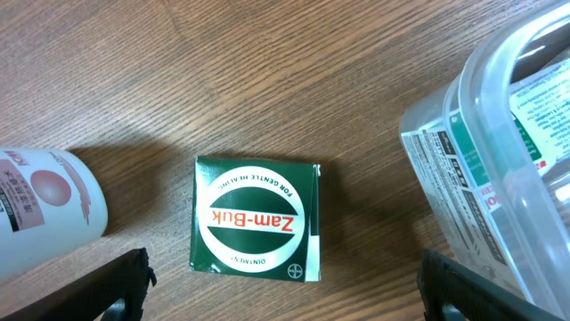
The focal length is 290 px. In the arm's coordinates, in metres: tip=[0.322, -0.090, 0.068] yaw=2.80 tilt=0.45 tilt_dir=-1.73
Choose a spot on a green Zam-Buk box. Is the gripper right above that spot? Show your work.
Green Zam-Buk box: at (257, 219)
Spot straight below the gripper: (293, 225)
Gap right in the picture ≈ -0.018 m
Gap up in the picture ≈ 0.003 m
Picture right, in the arm's axes = (cos(yaw), sin(yaw)) = (cos(2.80), sin(2.80)) = (-0.942, 0.335)
Picture up, in the arm's axes = (-sin(yaw), cos(yaw)) = (-0.335, -0.942)
Move = gap right × picture right + gap up × picture up = -0.018 × (-0.942, 0.335) + 0.003 × (-0.335, -0.942) = (0.016, -0.009) m
New position = tip + move = (0.322, -0.090) + (0.016, -0.009) = (0.338, -0.099) m
Length of the move = √(0.016² + (-0.009)²) = 0.018 m
Lined up (within 0.02 m)? 0.018 < 0.02, so yes
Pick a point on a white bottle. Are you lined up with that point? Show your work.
White bottle: at (40, 209)
Spot straight below the gripper: (293, 225)
Gap right in the picture ≈ -0.119 m
Gap up in the picture ≈ 0.009 m
Picture right, in the arm's axes = (cos(yaw), sin(yaw)) = (cos(2.80), sin(2.80)) = (-0.942, 0.335)
Picture up, in the arm's axes = (-sin(yaw), cos(yaw)) = (-0.335, -0.942)
Move = gap right × picture right + gap up × picture up = -0.119 × (-0.942, 0.335) + 0.009 × (-0.335, -0.942) = (0.109, -0.048) m
New position = tip + move = (0.322, -0.090) + (0.109, -0.048) = (0.431, -0.138) m
Length of the move = √(0.109² + (-0.048)²) = 0.119 m
Lined up (within 0.02 m)? 0.119 ≥ 0.02, so no
